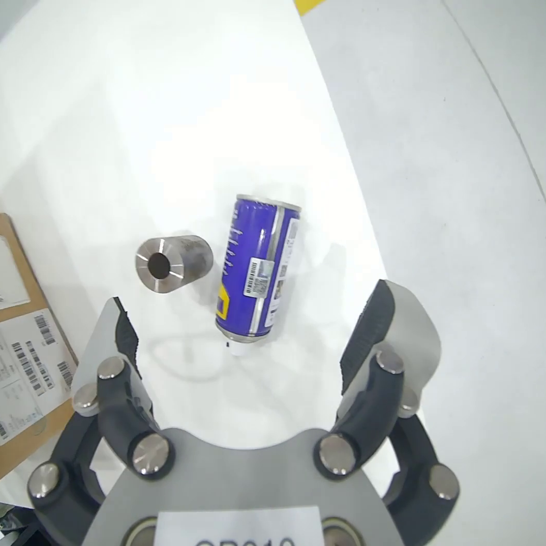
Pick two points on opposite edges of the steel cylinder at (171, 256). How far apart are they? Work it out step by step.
True span ≈ 3.5 cm
Opposite edges: (164, 237), (183, 285)
Span in the image = sqrt((183 - 164)^2 + (285 - 237)^2) = 52 px
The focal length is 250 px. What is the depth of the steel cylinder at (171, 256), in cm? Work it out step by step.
Distance = focal length * true span / span in the image = 250 * 3.5 / 52 = 16.8 cm
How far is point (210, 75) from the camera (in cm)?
18.2
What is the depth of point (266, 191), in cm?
19.2
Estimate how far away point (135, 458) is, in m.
0.060
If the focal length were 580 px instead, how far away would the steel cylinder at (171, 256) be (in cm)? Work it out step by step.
Distance = focal length * true span / span in the image = 580 * 3.5 / 52 = 39.0 cm
